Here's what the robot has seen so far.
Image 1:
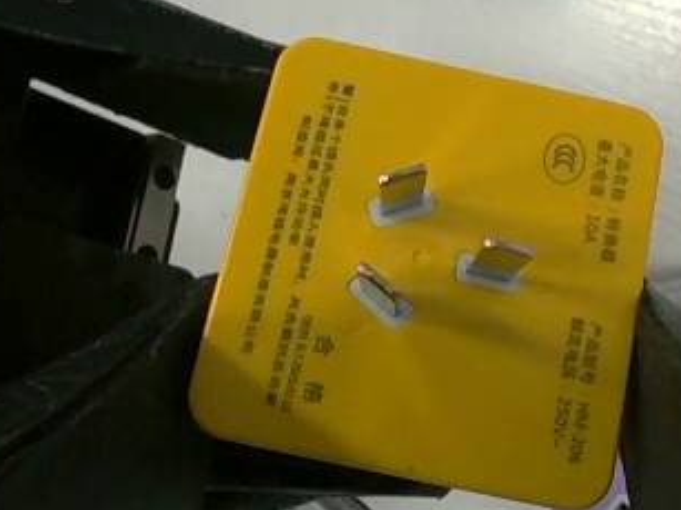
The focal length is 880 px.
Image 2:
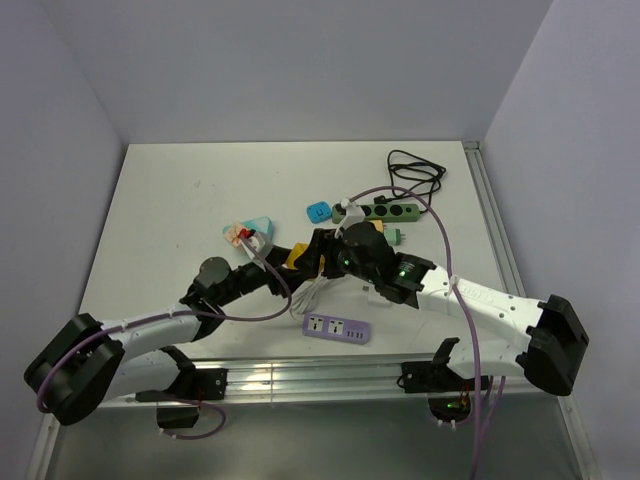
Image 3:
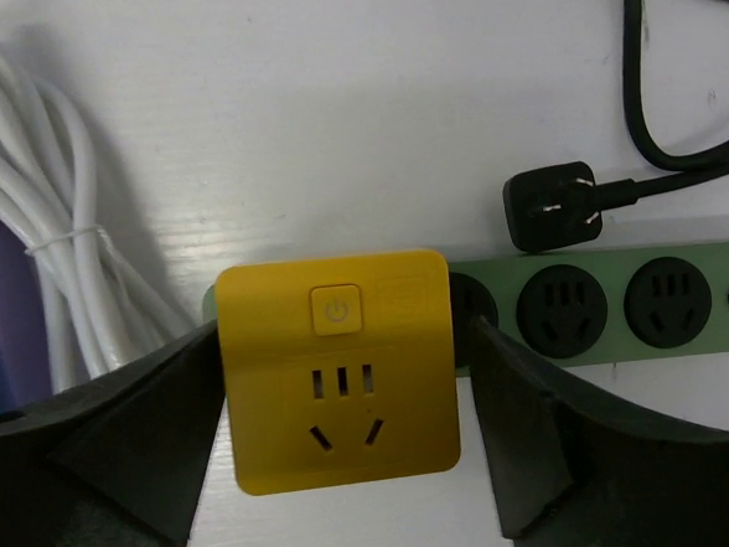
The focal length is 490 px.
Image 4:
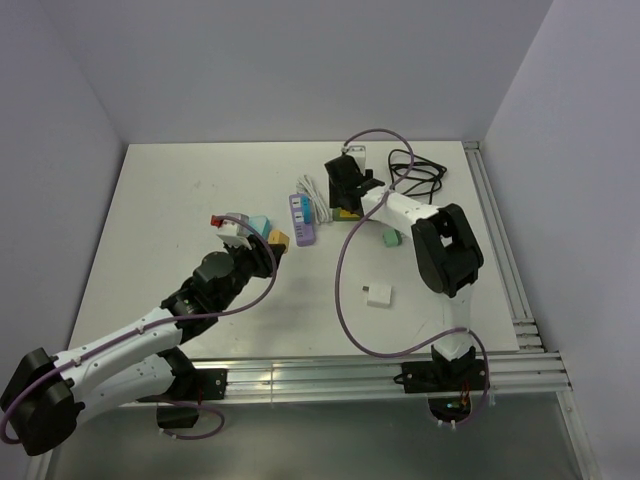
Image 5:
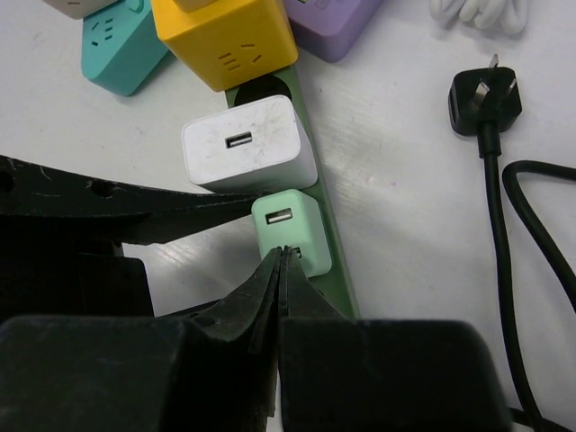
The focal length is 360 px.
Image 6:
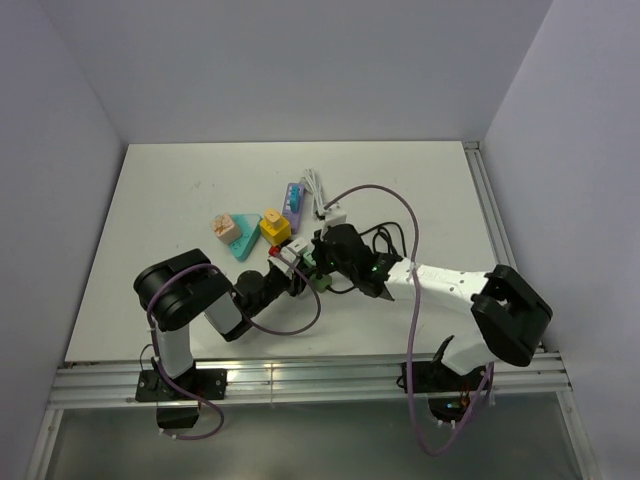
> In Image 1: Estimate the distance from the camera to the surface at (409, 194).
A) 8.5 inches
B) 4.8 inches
B
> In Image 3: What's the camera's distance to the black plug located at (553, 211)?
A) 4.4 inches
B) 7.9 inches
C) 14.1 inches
B
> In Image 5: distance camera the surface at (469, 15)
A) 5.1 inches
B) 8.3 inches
B
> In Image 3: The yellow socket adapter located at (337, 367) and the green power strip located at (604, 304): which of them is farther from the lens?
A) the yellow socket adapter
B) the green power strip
B
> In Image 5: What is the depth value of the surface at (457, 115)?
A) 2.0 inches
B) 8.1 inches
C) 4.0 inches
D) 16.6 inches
B
